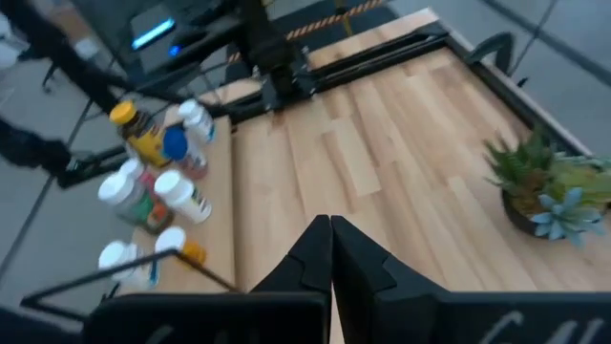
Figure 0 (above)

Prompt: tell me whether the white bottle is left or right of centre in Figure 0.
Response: left

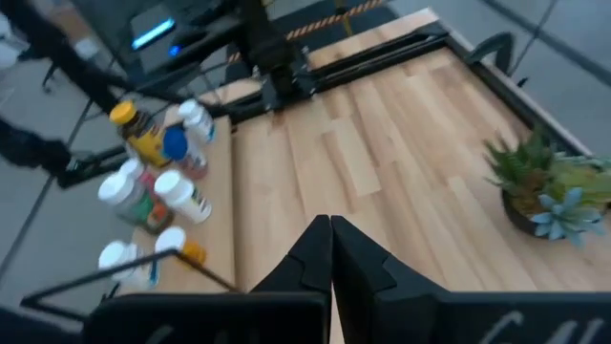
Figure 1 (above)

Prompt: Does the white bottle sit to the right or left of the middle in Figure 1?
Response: left

